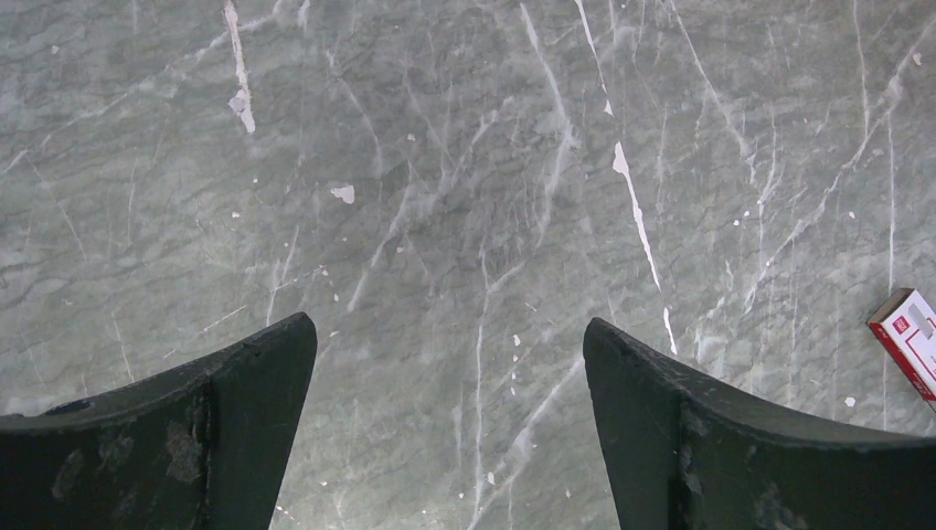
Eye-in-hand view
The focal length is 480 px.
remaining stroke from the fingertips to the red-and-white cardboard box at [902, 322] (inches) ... 3.8
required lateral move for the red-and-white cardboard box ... right
